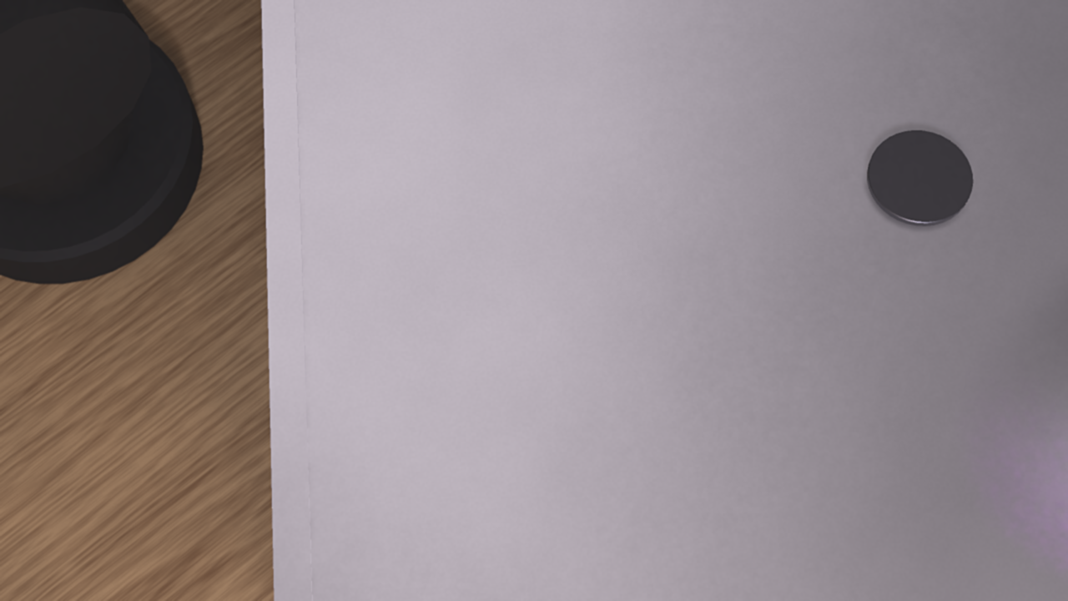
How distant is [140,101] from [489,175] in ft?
1.539

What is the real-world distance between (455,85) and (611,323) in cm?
7.4

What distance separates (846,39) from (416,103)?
10.9 cm

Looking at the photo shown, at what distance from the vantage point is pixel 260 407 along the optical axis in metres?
0.791

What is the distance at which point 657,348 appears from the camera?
37.7 centimetres

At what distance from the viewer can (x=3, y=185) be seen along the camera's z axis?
72.4 centimetres

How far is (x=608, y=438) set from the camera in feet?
1.208

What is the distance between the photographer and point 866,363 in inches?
14.73

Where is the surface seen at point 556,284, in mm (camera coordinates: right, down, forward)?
(5, -4, 383)

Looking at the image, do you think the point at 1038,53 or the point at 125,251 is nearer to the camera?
the point at 1038,53

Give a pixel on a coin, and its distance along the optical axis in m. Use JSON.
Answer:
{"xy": [919, 178], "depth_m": 0.390}

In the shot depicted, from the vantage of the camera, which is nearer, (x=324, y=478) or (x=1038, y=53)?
(x=324, y=478)

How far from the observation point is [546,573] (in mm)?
356

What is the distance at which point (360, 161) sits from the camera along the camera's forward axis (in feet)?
1.302

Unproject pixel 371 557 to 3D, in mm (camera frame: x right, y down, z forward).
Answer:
(-36, 57, 358)

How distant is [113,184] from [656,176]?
1.547ft

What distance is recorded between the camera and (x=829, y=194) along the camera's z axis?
0.391 m
